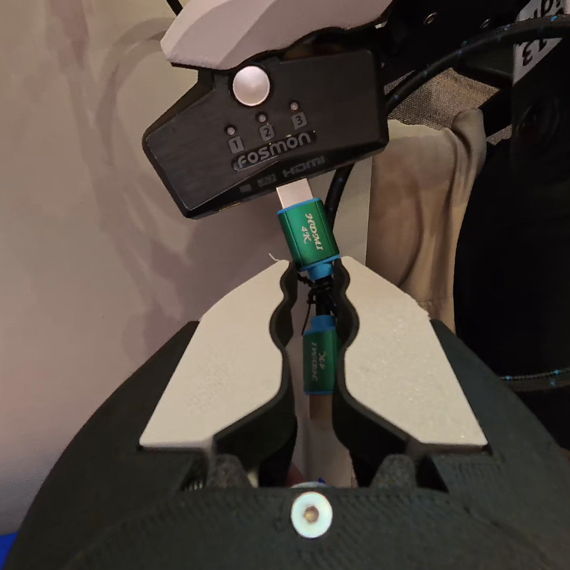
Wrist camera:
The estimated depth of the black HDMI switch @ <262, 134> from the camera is 12.9 cm.
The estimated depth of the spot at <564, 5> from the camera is 11.4 cm.
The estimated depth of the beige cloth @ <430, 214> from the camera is 34.5 cm.
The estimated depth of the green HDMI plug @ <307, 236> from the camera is 13.5 cm.
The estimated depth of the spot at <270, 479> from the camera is 25.2 cm.
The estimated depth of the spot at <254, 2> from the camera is 10.5 cm.
